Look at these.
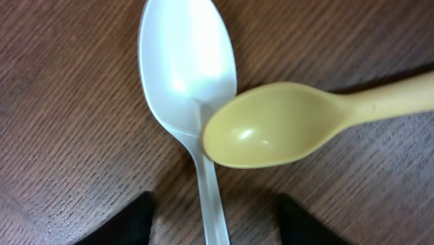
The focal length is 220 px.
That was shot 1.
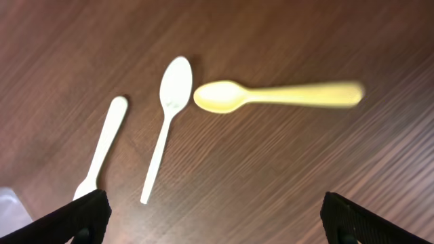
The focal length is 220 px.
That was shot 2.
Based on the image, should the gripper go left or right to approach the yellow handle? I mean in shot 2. right
